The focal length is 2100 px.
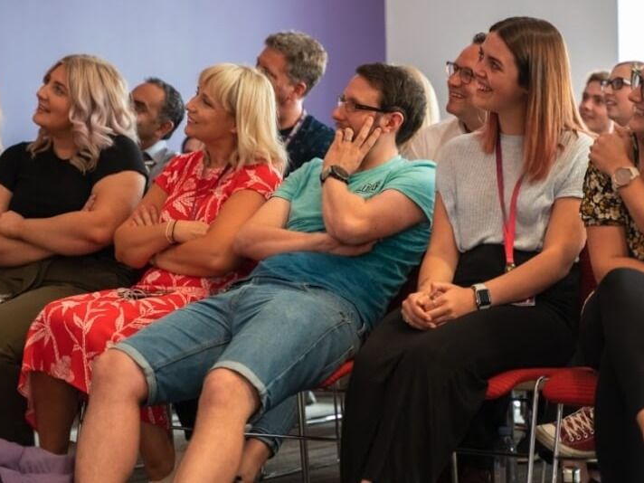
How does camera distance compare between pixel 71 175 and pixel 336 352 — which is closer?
pixel 336 352

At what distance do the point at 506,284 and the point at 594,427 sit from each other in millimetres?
716

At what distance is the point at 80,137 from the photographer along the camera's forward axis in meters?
6.87

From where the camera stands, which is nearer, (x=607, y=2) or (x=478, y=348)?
(x=478, y=348)

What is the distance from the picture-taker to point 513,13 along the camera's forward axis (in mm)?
11003

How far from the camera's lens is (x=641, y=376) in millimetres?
4309

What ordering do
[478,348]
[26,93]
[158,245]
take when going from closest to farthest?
1. [478,348]
2. [158,245]
3. [26,93]

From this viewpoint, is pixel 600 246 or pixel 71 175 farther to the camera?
pixel 71 175

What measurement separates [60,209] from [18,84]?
2526mm

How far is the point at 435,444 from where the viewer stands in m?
4.85

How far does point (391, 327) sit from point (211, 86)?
1.55 meters

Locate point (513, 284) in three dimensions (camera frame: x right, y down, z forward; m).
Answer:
(0.48, 0.11, 5.23)

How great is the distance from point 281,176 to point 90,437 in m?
1.72

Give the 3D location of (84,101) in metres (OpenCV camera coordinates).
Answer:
(-0.78, -0.46, 6.93)

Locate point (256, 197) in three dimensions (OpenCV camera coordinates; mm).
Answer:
(-197, -132, 6304)

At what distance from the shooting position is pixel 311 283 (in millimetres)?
5715

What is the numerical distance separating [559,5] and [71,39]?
264cm

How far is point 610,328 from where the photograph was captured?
14.8 feet

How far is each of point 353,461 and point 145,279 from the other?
1626 millimetres

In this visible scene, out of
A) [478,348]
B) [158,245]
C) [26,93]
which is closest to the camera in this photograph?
[478,348]

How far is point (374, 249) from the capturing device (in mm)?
5852

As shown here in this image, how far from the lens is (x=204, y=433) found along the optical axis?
191 inches

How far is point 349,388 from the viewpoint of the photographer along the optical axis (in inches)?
201
